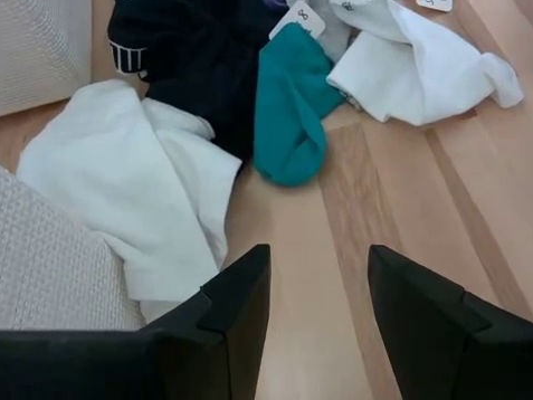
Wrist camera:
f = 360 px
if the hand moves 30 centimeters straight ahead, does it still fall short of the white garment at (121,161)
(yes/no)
No.
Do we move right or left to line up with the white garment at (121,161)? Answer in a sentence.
In this image, the white garment at (121,161) sits on the gripper's left.
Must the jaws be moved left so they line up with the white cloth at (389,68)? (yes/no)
No.
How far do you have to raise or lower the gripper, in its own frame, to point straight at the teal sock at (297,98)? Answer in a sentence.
The up/down offset of the teal sock at (297,98) from the tool axis, in the end effector's frame, is 3.3 centimeters up.
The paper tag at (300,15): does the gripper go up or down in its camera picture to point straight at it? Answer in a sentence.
To line up on the paper tag at (300,15), the camera view shows the gripper should go up.
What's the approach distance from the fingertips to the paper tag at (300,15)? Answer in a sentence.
Along where the gripper points, the separation between its tips and the paper tag at (300,15) is 27.3 centimeters.
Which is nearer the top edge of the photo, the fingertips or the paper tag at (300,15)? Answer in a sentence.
The paper tag at (300,15) is closer to the top edge than the fingertips.
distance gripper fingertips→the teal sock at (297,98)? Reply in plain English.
Straight-line range from the fingertips to the teal sock at (297,98): 21.6 centimeters.
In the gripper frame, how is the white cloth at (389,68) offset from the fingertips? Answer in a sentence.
The TCP reaches the white cloth at (389,68) after a tool-frame translation of 7.5 centimeters right, 5.7 centimeters up and 22.8 centimeters forward.
